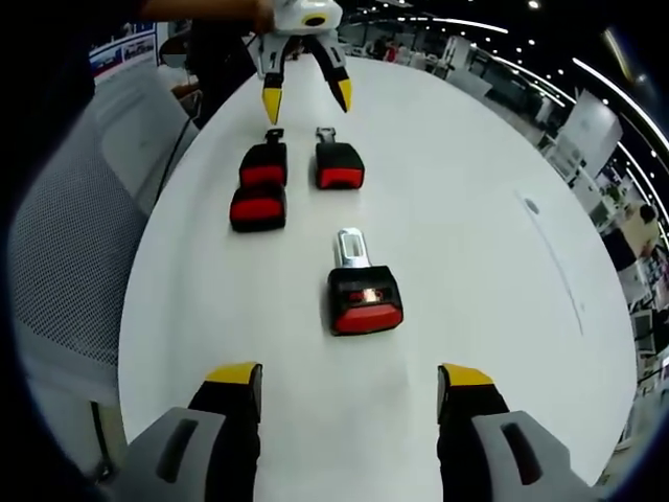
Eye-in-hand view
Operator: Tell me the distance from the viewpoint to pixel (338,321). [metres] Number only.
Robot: 0.148
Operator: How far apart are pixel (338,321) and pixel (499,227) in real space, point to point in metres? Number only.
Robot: 0.264
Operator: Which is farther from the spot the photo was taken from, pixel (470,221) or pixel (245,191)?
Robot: pixel (470,221)
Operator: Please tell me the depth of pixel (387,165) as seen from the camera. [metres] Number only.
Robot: 0.282
